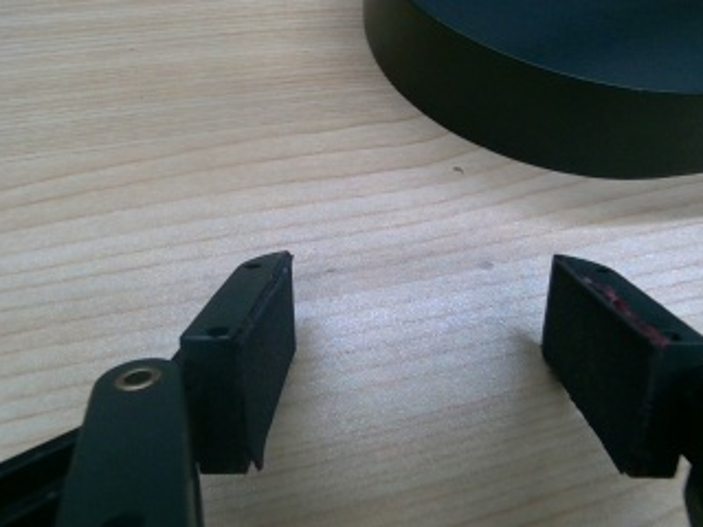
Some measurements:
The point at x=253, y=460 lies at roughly 7 cm from the camera.
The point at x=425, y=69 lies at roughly 13 cm from the camera.
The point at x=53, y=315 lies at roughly 11 cm from the camera.
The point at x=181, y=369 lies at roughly 7 cm from the camera.
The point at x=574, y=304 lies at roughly 8 cm from the camera.
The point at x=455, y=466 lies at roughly 9 cm from the camera.
